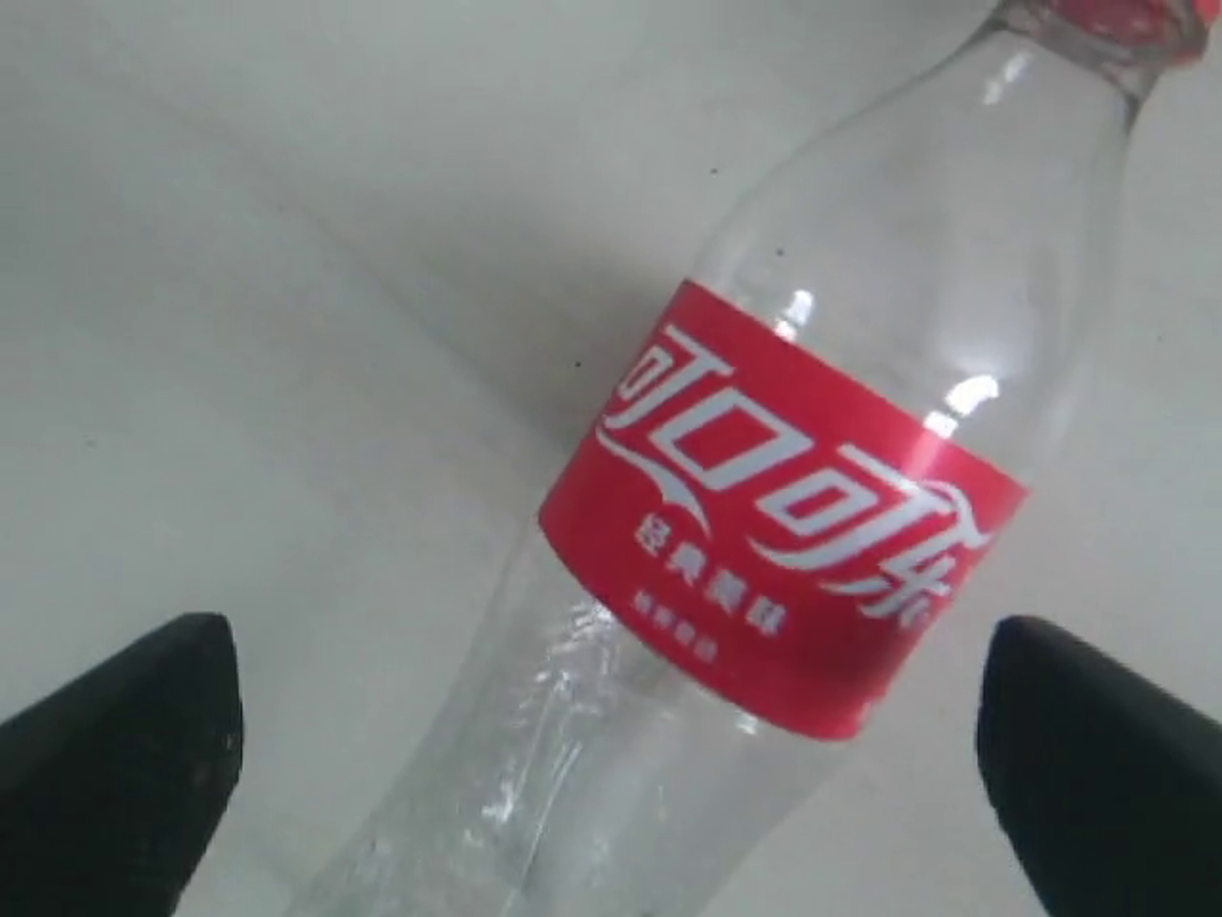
Query: Can you tell me if the red label is too wide for a gripper that opens to 0.1 m? Reply YES or NO.
Result: NO.
Query: Relative to the red label located at [770, 524], where is the bottle located at [842, 405] along the camera's left/right, up/down and forward/back axes? Give it in m.
Result: 0.009 right, 0.016 up, 0.001 back
